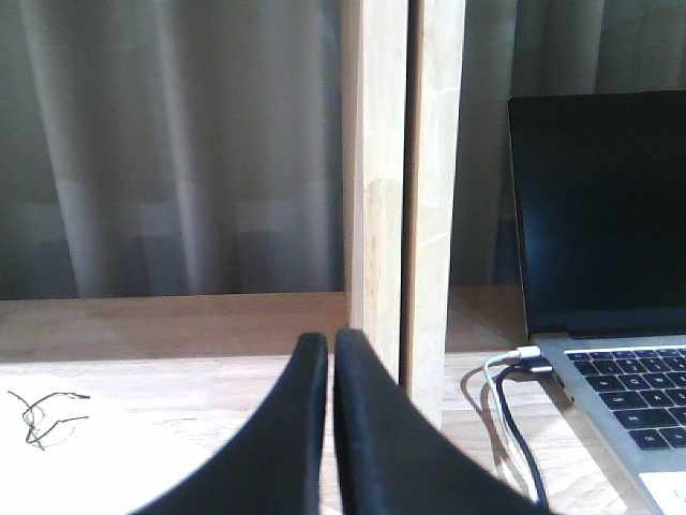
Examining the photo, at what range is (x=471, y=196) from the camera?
0.61 metres

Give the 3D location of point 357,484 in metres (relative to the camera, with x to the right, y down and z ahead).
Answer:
(0.003, 0.031, 0.067)

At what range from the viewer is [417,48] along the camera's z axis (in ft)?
0.74

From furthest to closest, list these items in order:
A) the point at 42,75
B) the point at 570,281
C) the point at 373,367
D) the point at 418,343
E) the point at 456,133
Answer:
1. the point at 42,75
2. the point at 570,281
3. the point at 418,343
4. the point at 456,133
5. the point at 373,367

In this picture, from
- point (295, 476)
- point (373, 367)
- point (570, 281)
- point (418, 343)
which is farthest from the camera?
point (570, 281)

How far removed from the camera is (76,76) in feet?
1.84

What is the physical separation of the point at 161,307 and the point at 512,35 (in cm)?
46.9

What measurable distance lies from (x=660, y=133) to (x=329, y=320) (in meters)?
0.35

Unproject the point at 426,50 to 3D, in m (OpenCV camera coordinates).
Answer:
(0.040, -0.078, 0.223)

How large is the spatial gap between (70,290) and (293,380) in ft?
2.03

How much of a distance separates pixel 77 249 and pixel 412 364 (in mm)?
476

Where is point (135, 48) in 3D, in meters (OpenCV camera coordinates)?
(-0.204, -0.196, 0.559)

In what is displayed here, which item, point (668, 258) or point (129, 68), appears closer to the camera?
point (668, 258)

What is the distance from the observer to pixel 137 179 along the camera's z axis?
60.1cm

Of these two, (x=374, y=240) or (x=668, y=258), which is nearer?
(x=374, y=240)

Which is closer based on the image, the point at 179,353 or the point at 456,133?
the point at 456,133

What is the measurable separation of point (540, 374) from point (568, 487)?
0.381ft

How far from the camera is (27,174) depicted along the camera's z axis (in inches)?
23.72

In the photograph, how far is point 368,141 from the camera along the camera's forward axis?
0.23 meters

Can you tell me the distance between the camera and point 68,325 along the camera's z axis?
0.53 meters

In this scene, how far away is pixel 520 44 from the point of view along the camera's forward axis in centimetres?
58.0

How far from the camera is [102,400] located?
0.41m

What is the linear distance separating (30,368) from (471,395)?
367mm
